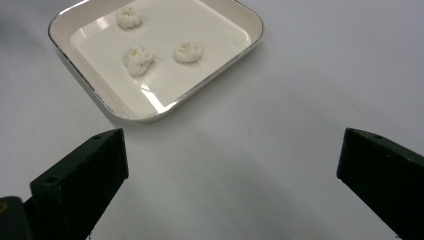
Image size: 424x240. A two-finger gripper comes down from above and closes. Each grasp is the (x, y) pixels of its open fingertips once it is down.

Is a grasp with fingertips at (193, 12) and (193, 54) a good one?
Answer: No

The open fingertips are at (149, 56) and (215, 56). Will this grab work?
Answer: No

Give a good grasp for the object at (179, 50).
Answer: [[189, 33], [191, 80]]

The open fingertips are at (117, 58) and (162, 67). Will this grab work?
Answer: Yes

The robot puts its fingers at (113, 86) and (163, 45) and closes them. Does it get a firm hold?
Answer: Yes

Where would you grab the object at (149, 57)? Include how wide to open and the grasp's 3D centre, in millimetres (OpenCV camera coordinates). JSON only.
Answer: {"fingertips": [[113, 71], [165, 54]], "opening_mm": 46, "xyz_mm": [-62, -49, 186]}

